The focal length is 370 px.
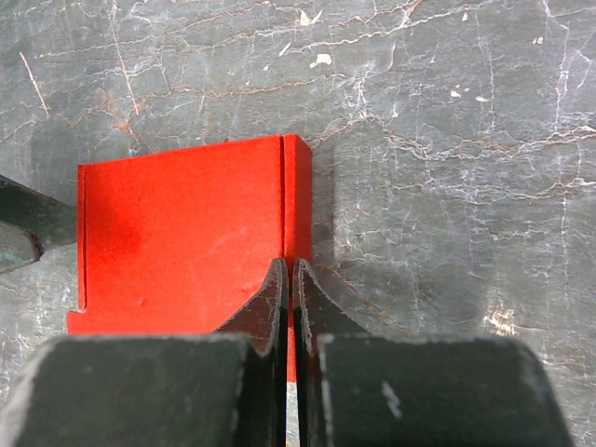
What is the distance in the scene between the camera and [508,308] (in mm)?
139

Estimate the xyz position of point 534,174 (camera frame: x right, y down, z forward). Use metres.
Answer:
(0.091, -0.019, 0.138)

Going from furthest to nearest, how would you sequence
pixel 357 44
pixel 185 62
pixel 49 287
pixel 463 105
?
pixel 49 287, pixel 185 62, pixel 357 44, pixel 463 105

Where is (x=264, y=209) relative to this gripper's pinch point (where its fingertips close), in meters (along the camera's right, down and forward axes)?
(-0.011, -0.024, 0.005)

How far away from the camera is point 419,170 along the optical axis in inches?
6.12

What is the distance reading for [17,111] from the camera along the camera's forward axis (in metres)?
0.277

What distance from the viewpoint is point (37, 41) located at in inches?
10.71

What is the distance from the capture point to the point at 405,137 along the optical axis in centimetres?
15.9

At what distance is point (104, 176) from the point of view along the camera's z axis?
0.189 metres

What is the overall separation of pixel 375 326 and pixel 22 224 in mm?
212

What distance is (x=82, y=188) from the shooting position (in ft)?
0.639

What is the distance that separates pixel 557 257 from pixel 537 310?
0.83 inches

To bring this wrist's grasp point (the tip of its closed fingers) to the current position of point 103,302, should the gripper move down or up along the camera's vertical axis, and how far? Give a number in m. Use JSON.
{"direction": "down", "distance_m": 0.022}

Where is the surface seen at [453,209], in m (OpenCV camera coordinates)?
(0.065, -0.006, 0.149)

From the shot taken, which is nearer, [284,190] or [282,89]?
[284,190]

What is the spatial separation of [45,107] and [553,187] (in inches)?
12.48

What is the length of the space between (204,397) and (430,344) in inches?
0.82

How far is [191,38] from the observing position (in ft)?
0.694

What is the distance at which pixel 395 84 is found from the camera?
16.2 cm

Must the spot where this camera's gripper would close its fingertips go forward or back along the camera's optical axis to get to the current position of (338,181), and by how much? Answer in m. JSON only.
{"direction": "forward", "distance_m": 0.021}

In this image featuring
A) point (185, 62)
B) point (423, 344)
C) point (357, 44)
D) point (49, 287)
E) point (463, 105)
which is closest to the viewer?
point (423, 344)

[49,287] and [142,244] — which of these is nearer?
[142,244]

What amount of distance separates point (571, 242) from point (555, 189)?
20mm

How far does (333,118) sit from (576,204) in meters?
0.104

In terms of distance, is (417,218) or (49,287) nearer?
(417,218)

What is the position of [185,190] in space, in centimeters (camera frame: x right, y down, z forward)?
(-5.2, -1.6, 17.0)

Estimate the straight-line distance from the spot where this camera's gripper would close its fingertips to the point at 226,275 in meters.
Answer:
0.031
